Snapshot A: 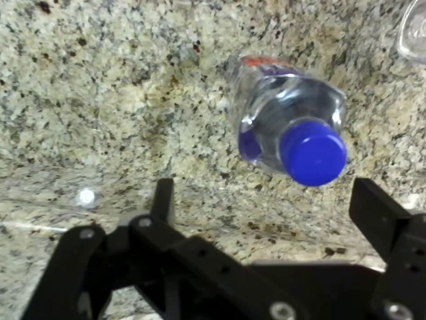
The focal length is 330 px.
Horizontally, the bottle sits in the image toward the right.
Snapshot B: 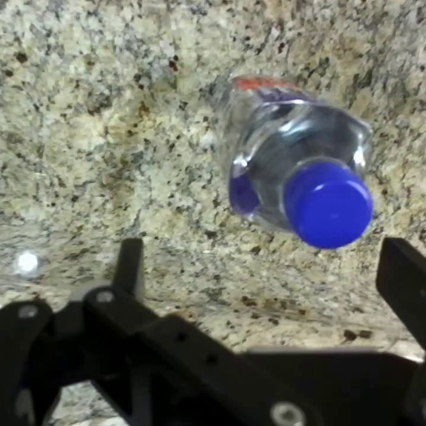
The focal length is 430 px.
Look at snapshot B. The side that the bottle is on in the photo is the right.
